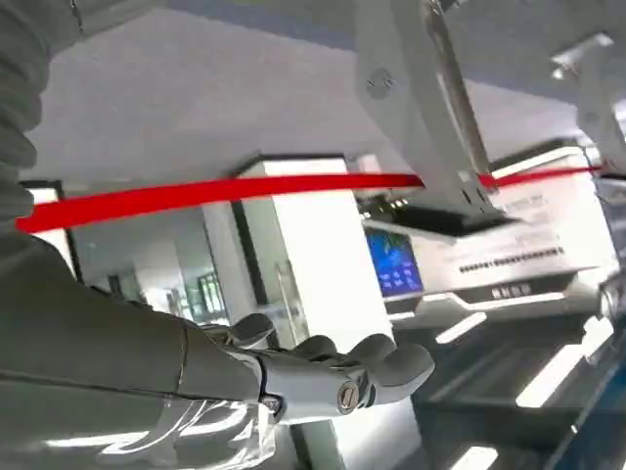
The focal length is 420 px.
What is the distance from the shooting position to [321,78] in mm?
2300

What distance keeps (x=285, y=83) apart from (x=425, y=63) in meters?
1.09

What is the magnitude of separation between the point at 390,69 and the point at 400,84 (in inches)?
2.31

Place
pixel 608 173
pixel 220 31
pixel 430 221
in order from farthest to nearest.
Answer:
pixel 608 173, pixel 220 31, pixel 430 221

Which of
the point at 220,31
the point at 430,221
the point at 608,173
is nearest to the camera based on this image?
the point at 430,221

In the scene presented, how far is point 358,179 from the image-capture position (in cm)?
113.9

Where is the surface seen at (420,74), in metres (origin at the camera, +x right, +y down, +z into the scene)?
(0.321, -0.479, 1.263)

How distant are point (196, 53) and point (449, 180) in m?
1.22

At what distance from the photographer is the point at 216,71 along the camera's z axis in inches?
77.30

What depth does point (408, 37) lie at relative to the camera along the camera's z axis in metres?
1.26

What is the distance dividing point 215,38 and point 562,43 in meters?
2.25

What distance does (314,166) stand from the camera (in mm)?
3579

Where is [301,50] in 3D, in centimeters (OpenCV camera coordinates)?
(-5.2, -85.4, 196.4)

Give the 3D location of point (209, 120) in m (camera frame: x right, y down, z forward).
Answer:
(-0.593, -0.656, 2.451)

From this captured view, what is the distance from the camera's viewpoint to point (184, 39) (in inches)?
66.03

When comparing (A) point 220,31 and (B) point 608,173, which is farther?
(B) point 608,173

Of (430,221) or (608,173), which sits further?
(608,173)

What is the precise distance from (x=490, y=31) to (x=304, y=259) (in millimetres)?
1960

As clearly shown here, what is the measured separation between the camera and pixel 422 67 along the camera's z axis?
4.204 feet

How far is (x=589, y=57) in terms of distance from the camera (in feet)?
9.15

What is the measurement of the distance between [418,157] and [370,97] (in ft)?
0.82

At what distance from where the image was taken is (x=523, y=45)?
8.344 feet
